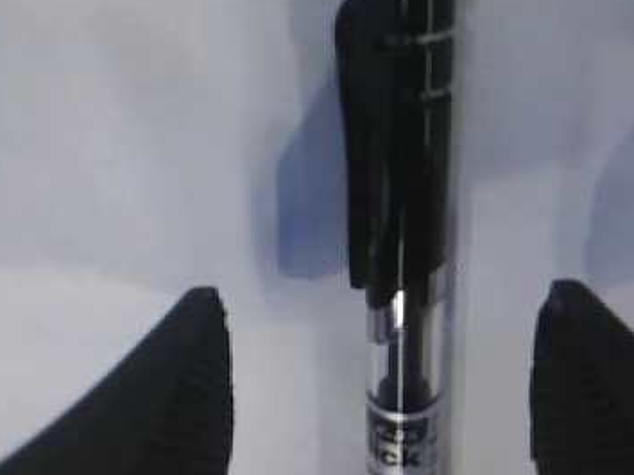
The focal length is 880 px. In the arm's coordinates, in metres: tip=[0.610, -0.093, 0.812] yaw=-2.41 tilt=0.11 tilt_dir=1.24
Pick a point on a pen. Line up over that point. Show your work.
Pen: pixel (403, 267)
Where the gripper would land: (375, 291)
Gap right in the image ≈ 0.004 m
Gap up in the image ≈ 0.004 m
Image right, in the arm's axes = (cos(yaw), sin(yaw)) = (cos(-2.41), sin(-2.41)) = (-0.744, -0.668)
Image up, in the arm's axes = (-sin(yaw), cos(yaw)) = (0.668, -0.744)
Move = gap right · image right + gap up · image up = 0.004 · (-0.744, -0.668) + 0.004 · (0.668, -0.744) = (0.000, -0.006) m
Target = tip + move = (0.610, -0.093) + (0.000, -0.006) = (0.610, -0.099) m
Length of the move = √(0.000² + (-0.006)²) = 0.006 m
Lined up to begin with (within 0.02 m)? 0.006 < 0.02, so yes
